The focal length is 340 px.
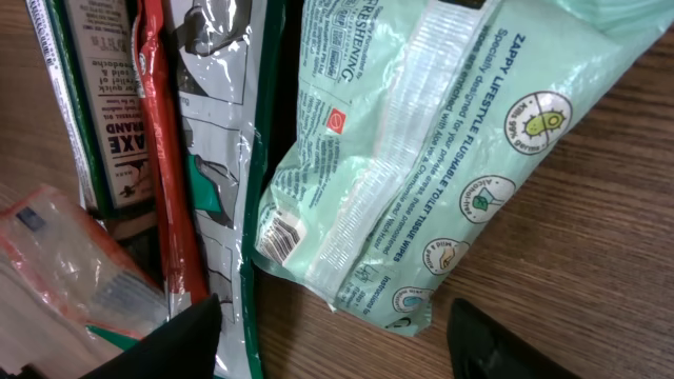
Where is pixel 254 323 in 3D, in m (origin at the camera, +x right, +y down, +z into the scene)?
(-0.035, 0.059, 0.149)

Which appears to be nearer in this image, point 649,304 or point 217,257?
point 649,304

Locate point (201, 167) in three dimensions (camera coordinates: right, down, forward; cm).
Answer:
(-5.1, -0.8, 13.2)

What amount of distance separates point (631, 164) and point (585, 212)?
17 millimetres

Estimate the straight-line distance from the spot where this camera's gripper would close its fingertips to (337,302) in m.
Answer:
0.01

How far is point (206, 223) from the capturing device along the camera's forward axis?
0.457 feet

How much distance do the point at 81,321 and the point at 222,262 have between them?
0.05m

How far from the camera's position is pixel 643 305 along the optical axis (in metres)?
0.10

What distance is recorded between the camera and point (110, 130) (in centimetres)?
13.5

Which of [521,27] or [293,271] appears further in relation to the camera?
[293,271]

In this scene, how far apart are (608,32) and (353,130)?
5.5cm

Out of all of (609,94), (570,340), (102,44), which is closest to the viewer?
(609,94)

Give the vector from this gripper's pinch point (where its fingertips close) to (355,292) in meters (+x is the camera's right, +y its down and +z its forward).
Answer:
(0.007, -0.004, 0.008)

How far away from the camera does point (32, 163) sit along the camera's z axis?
0.24 meters

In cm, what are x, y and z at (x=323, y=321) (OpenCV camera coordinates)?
(-0.5, 6.1, 15.6)

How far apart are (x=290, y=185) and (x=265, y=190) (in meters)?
0.02

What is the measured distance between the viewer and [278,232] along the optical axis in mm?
119

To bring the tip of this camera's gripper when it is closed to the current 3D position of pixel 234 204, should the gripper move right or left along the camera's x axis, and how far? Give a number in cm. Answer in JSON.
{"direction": "left", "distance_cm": 3.7}

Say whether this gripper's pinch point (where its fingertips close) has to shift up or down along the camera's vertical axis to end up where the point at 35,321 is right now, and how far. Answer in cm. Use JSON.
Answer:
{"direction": "down", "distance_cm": 9.5}

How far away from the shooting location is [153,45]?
122 millimetres

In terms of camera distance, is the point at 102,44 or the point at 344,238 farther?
the point at 102,44

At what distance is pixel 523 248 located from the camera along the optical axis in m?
0.11

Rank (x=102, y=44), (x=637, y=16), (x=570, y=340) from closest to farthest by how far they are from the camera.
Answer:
(x=637, y=16)
(x=570, y=340)
(x=102, y=44)

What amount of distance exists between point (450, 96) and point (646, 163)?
6.1 cm

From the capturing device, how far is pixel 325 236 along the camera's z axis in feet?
0.34

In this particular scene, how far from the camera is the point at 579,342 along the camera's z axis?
108 mm

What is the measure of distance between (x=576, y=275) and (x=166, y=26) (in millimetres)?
161
